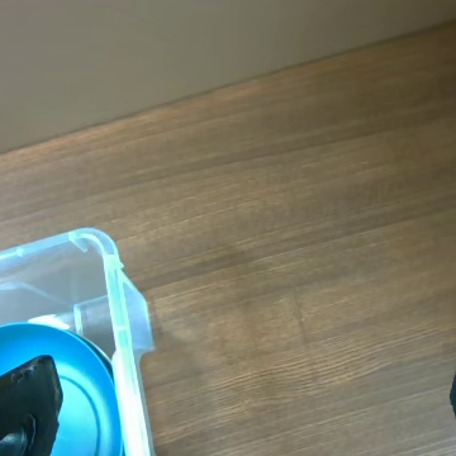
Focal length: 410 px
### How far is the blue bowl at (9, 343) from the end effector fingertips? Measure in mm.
~367 mm.

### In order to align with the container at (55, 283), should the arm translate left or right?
Left.

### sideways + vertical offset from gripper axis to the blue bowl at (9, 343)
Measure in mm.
234 mm left, 179 mm down.

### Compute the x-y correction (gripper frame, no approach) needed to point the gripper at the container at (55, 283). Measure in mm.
193 mm left, 129 mm down.

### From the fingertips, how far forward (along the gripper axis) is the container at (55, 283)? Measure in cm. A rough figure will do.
~24 cm.

